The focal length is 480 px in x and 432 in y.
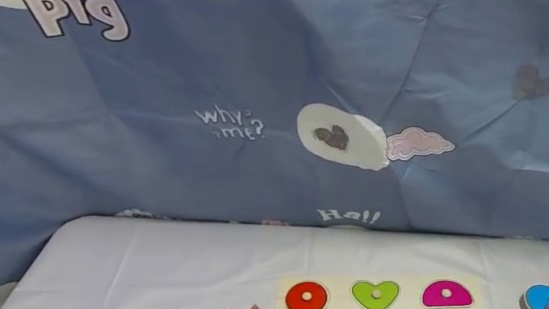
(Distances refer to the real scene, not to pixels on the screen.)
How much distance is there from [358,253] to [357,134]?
10.20 inches

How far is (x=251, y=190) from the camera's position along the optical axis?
73.7 cm

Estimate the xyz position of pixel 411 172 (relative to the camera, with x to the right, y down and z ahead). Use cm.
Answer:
(17.7, 2.7, 60.4)

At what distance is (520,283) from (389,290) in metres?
0.21

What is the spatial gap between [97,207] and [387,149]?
0.47m

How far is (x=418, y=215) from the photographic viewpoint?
2.321ft

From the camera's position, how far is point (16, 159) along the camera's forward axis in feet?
2.33

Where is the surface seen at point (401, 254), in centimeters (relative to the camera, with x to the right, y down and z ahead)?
(19.5, 17.6, 72.4)

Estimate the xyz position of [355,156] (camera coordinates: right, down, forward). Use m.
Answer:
(0.102, 0.002, 0.603)

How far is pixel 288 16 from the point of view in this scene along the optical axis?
44.5 centimetres

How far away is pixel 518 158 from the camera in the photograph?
536 mm

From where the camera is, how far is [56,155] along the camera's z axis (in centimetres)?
71.9

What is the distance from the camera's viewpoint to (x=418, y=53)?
479mm

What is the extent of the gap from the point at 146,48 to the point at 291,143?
201 mm

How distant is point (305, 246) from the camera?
76.0 cm

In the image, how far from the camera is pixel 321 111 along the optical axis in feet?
1.87
